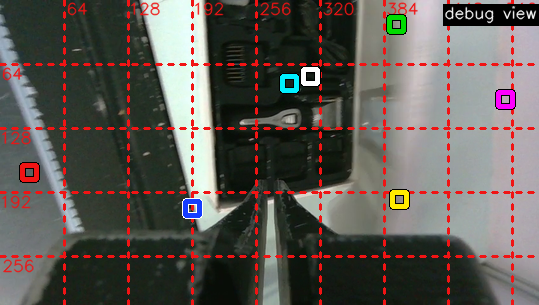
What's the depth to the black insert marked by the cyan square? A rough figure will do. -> About 34 cm.
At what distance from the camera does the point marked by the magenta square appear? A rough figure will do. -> About 62 cm.
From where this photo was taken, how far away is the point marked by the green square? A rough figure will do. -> About 46 cm.
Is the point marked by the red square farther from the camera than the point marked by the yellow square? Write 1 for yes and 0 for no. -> 0
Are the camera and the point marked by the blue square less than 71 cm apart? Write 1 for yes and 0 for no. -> 1
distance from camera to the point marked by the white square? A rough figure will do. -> About 35 cm.
